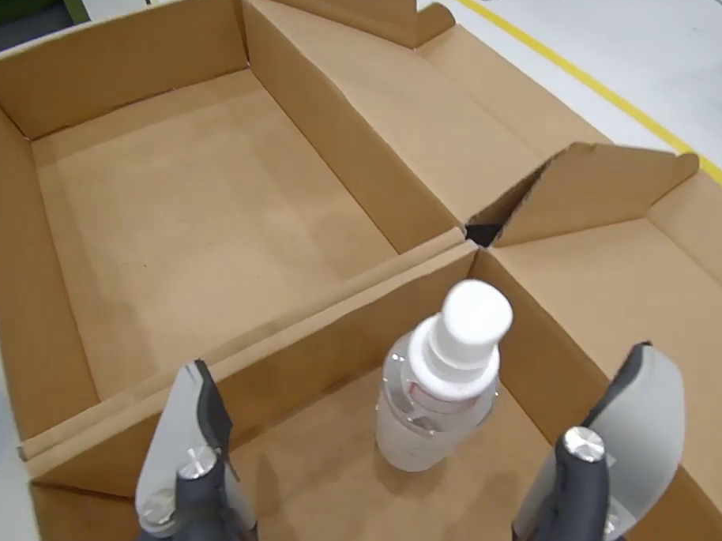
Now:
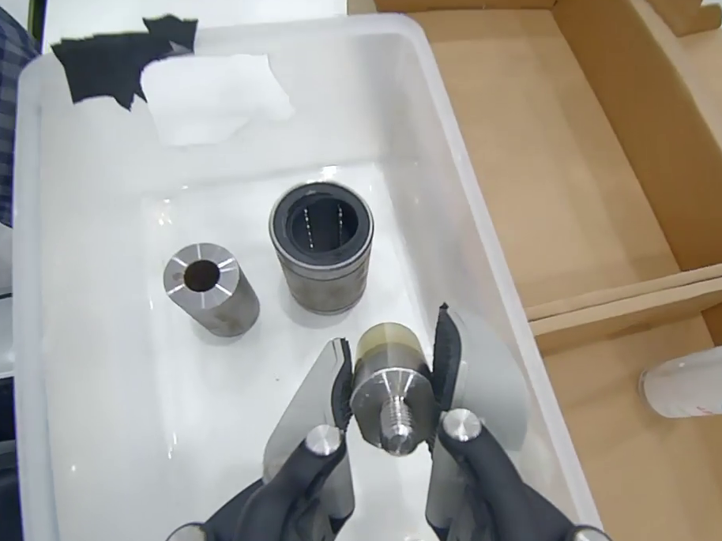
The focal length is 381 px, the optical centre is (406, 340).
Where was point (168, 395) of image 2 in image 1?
out of view
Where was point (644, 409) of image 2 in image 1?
[385, 467]
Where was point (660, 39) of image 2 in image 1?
[312, 53]
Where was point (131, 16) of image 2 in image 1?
out of view
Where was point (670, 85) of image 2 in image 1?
[328, 94]
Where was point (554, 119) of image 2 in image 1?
[250, 170]
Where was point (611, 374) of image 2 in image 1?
[337, 438]
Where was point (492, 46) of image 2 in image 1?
[180, 121]
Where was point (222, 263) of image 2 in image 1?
out of view
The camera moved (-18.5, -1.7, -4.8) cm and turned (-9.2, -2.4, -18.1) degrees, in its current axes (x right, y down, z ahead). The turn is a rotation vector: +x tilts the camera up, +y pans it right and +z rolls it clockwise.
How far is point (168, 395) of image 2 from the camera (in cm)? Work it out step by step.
Same point in image 1: out of view, so can't triangulate
Estimated depth: about 22.6 cm
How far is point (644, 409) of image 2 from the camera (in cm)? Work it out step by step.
Same point in image 1: (385, 467)
Lens distortion: too large to triangulate
Estimated depth: about 26.1 cm
